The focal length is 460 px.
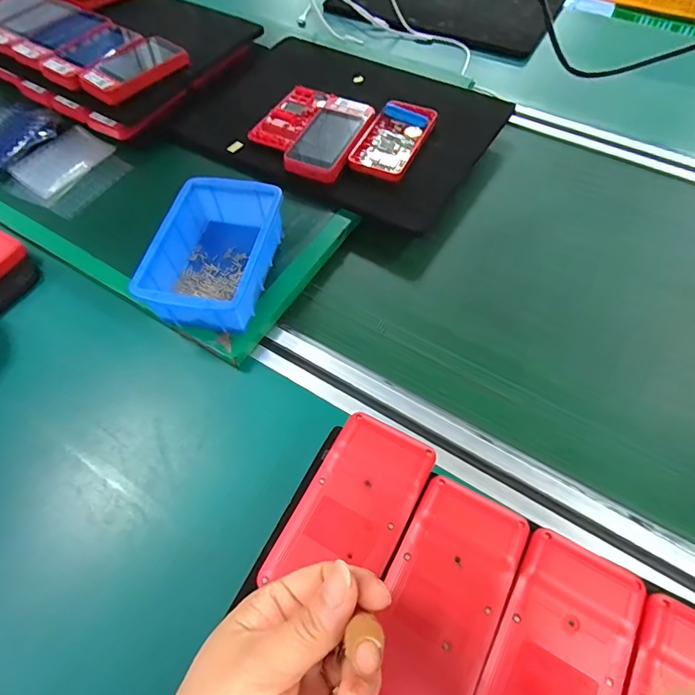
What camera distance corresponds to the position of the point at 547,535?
26.3 centimetres

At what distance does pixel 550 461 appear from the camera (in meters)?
0.408

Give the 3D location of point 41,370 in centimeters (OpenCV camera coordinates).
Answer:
(-34.5, 2.6, 51.9)

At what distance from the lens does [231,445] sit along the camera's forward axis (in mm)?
744

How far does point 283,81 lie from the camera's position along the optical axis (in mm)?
658

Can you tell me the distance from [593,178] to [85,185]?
0.617 m

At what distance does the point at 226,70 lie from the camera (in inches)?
24.08

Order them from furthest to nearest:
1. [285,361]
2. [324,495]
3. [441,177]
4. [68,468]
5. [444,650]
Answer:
[68,468] → [441,177] → [285,361] → [324,495] → [444,650]

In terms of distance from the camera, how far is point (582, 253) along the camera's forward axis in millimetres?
548

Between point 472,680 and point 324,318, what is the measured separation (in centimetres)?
31.3

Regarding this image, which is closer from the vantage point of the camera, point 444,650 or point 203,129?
point 444,650

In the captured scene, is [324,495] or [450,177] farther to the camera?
[450,177]

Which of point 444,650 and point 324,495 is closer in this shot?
point 444,650

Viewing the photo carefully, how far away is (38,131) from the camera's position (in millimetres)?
566

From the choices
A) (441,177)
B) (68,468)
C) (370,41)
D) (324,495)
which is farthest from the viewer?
(370,41)

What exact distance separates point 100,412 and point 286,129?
1.404 ft

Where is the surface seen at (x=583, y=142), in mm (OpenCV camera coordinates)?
(307, -267, 599)

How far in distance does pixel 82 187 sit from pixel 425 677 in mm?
584

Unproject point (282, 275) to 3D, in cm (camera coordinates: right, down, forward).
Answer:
(-6.4, -7.1, 45.3)

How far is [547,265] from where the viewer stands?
54.0 centimetres

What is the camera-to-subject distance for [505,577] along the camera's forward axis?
25.5 centimetres

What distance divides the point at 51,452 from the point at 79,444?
33mm

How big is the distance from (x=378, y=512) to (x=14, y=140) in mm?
614
